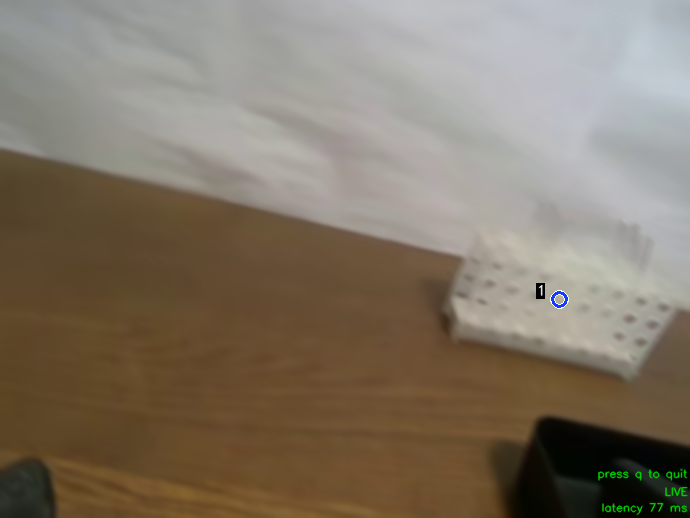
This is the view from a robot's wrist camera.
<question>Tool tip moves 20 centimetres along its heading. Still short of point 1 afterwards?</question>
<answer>yep</answer>
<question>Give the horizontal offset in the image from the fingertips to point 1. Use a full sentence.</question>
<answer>Lining my fingers up with point 1 takes a sideways move of 18.6 centimetres to the right.</answer>
